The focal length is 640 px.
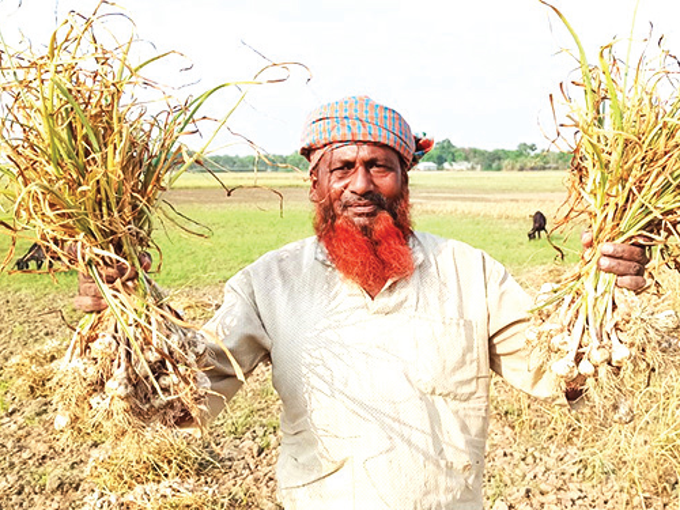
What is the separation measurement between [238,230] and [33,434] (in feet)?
47.7

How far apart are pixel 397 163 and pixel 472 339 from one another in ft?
2.15

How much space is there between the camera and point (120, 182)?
152 cm

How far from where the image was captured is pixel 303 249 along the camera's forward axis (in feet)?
6.68

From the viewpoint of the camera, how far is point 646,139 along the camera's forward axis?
1669 mm

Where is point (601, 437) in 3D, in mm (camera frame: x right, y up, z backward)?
(1590, -1107, -3845)

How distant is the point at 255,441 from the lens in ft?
14.2

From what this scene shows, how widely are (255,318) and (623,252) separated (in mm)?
1031

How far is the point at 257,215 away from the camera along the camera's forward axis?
25.0m

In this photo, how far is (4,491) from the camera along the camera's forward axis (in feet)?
12.5

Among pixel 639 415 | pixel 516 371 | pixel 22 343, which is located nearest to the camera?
pixel 516 371

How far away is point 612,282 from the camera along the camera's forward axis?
1.69m

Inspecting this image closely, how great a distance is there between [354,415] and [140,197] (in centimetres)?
81

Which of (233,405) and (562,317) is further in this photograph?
(233,405)

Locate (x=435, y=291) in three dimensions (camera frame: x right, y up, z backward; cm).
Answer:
(29, -11, -190)

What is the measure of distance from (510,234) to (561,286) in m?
16.0

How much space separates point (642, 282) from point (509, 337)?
42cm

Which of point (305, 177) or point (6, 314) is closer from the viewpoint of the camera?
point (305, 177)

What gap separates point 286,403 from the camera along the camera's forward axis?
187 cm

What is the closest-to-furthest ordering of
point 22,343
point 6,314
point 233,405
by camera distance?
point 233,405, point 22,343, point 6,314

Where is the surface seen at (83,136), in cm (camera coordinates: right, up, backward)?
(-60, 28, -151)

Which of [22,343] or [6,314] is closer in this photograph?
[22,343]

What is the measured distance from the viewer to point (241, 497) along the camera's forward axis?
143 inches
